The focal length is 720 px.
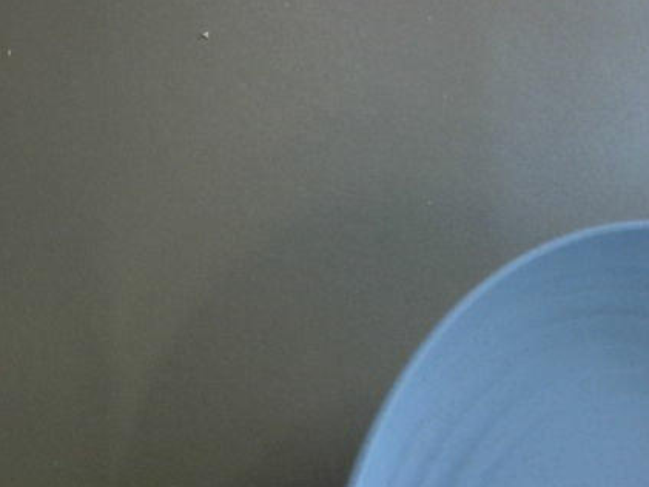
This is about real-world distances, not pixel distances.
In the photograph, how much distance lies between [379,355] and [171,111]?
0.351 ft

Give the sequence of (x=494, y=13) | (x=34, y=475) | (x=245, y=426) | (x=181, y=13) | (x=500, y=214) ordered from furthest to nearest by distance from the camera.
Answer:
(x=494, y=13) > (x=500, y=214) > (x=181, y=13) > (x=245, y=426) > (x=34, y=475)

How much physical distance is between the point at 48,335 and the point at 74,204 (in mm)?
42

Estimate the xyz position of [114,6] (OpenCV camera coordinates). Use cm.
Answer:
(-7.1, -8.0, 24.4)

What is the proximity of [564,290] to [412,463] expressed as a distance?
0.065 metres

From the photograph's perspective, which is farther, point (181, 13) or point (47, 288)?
point (181, 13)

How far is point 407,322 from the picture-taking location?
0.249 metres

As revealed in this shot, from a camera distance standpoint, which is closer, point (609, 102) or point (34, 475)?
point (34, 475)

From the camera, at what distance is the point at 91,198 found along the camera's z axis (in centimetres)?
22.0

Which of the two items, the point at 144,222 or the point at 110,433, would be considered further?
the point at 144,222

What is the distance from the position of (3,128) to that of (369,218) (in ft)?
0.404

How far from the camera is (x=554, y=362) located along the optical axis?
0.681ft

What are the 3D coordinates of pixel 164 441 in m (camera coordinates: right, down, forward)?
(-0.047, 0.058, 0.206)

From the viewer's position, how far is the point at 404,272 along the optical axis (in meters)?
0.254

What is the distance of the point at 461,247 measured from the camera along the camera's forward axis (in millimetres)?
267

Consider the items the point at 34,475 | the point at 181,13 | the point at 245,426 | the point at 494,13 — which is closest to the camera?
the point at 34,475

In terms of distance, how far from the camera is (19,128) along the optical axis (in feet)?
0.716

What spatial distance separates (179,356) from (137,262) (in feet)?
0.105

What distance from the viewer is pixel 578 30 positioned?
323 millimetres

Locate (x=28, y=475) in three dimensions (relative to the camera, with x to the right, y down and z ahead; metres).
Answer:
(-0.082, 0.064, 0.189)

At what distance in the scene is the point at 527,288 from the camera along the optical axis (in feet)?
0.649

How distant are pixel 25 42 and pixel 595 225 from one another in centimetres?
22.1

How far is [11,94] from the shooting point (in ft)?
0.724
